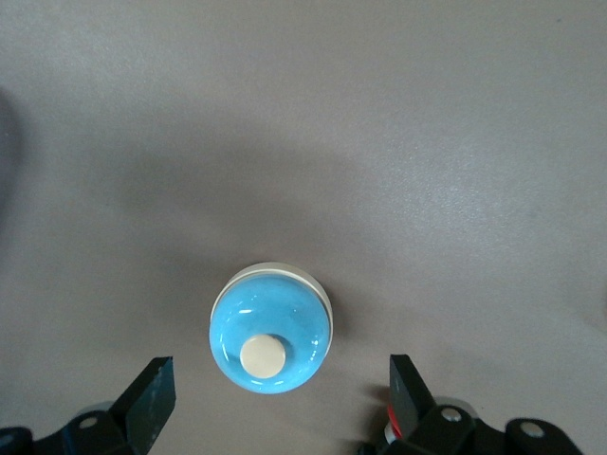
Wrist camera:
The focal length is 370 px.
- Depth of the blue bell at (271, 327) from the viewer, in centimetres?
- Roughly 15.8 cm.
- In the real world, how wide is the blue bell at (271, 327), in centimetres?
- The blue bell at (271, 327): about 5.6 cm.
